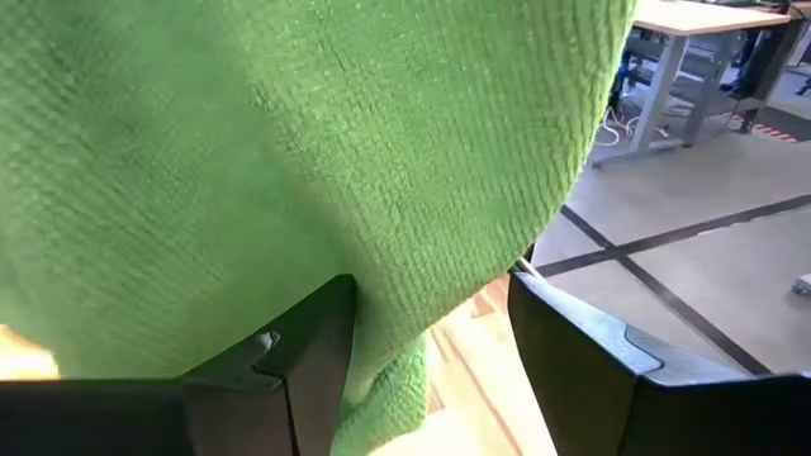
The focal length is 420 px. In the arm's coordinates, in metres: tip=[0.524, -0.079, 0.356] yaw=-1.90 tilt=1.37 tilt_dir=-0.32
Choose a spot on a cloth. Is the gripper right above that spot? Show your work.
Cloth: pixel (380, 151)
Going straight down, the gripper lands at: (442, 296)
Error right in the image ~ -0.015 m
Error up in the image ~ 0.007 m
Image right, in the arm's axes = (cos(yaw), sin(yaw)) = (cos(-1.90), sin(-1.90)) = (-0.323, -0.946)
Image up, in the arm's axes = (-sin(yaw), cos(yaw)) = (0.946, -0.323)
Move = error right * image right + error up * image up = -0.015 * (-0.323, -0.946) + 0.007 * (0.946, -0.323) = (0.011, 0.012) m
Goal = tip + move = (0.524, -0.079) + (0.011, 0.012) = (0.535, -0.067) m
Length of the move = sqrt(0.011**2 + 0.012**2) = 0.016 m
Lined up (within 0.02 m)? 0.016 < 0.02, so yes
